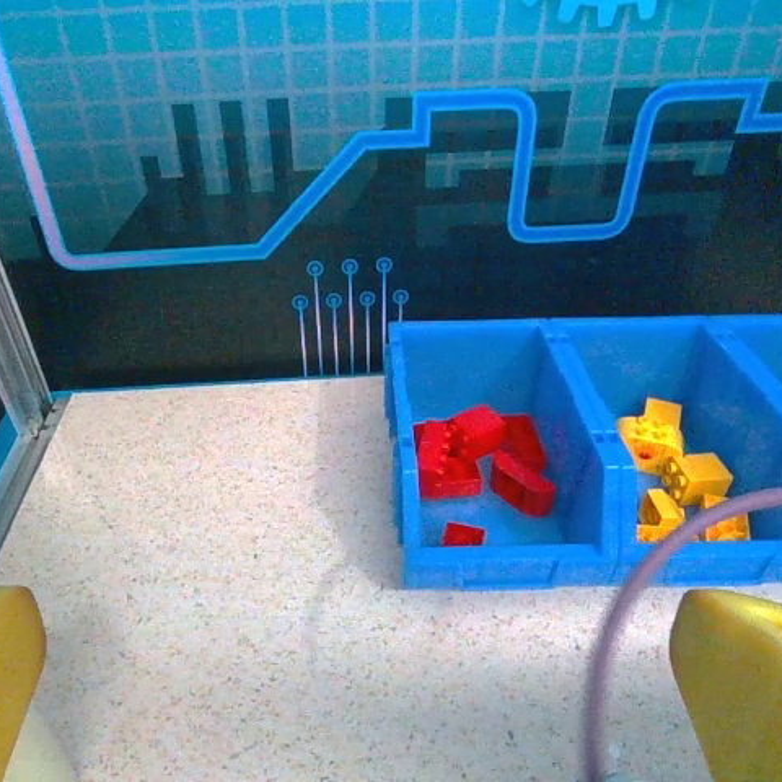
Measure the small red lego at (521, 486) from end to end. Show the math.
Real size ≈ 6.0 cm
Opposite edges: (492, 467), (551, 507)
Size in pixels = √((551 − 492)² + (507 − 467)²) = 71 px
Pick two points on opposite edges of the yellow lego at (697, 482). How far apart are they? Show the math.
Real size ≈ 3.9 cm
Opposite edges: (694, 455), (699, 501)
Size in pixels = √((699 − 694)² + (501 − 455)²) = 46 px
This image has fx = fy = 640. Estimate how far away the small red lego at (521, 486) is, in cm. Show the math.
Depth = focal length × real size ÷ size in pixels = 640 × 6.0 ÷ 71 = 54.1 cm
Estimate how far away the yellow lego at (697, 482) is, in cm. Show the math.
Depth = focal length × real size ÷ size in pixels = 640 × 3.9 ÷ 46 = 54.3 cm
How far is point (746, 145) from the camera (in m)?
0.626
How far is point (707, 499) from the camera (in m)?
0.532
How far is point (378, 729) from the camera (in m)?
0.413
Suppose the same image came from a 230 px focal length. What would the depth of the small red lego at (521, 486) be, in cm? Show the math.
Depth = focal length × real size ÷ size in pixels = 230 × 6.0 ÷ 71 = 19.4 cm
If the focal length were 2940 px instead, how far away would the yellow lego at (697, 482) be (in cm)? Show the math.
Depth = focal length × real size ÷ size in pixels = 2940 × 3.9 ÷ 46 = 249.3 cm
